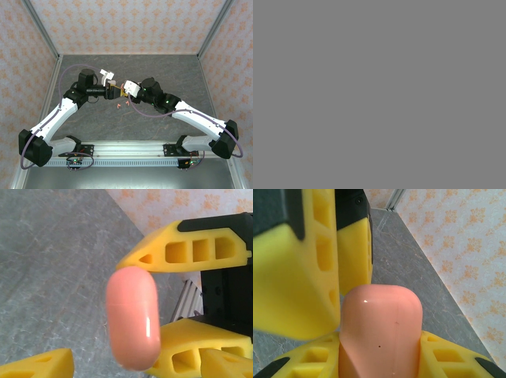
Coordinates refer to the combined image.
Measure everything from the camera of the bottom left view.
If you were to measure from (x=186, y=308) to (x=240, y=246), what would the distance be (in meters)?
0.594

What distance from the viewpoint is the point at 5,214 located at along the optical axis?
401mm

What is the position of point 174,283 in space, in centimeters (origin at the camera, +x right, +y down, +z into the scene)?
(16.0, 0.1, 69.5)

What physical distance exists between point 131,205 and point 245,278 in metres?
0.668

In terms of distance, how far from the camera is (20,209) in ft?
1.405

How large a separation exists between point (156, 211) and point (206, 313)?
24.00 inches

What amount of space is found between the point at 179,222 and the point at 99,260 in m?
0.419

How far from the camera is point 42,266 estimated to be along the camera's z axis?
0.399m

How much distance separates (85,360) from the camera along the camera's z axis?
0.369 metres

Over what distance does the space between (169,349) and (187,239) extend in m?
0.056

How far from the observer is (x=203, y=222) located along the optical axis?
100 mm

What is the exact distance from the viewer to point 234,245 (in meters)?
0.101

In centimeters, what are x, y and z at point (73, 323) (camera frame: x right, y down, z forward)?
(-9.6, 7.3, 38.7)

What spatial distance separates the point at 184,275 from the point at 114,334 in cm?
74.0

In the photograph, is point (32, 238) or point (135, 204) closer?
point (32, 238)

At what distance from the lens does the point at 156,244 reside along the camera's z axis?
101 mm

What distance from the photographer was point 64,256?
44.5 centimetres

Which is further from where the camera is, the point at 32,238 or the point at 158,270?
the point at 32,238

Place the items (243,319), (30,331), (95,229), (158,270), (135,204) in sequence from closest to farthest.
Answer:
(158,270) < (243,319) < (30,331) < (95,229) < (135,204)

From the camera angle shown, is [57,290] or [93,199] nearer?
[57,290]

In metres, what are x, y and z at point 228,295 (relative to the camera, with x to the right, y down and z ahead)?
(0.072, 0.009, 0.144)

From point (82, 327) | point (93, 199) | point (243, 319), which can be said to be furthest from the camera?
point (93, 199)

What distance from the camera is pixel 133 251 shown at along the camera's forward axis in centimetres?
10.7
